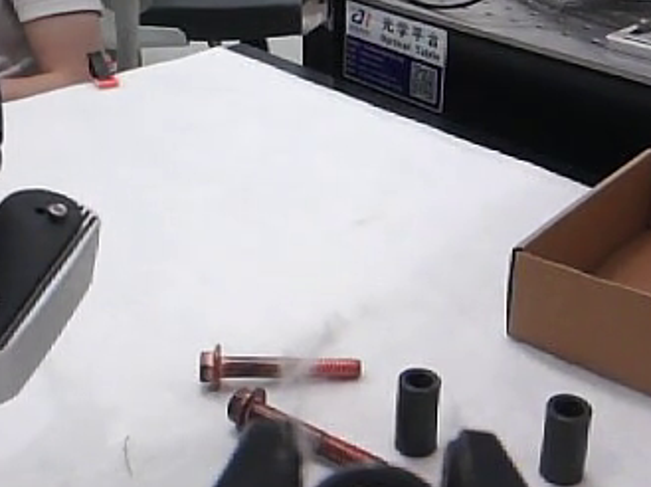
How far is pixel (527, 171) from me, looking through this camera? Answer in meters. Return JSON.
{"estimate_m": 0.621}
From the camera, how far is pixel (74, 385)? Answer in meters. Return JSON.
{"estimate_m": 0.431}
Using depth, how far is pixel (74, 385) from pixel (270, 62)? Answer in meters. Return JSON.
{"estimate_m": 0.443}
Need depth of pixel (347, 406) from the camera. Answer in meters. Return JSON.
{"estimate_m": 0.414}
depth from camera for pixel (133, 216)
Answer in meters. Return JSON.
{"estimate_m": 0.570}
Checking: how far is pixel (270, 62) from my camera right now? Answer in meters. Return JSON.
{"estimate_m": 0.813}
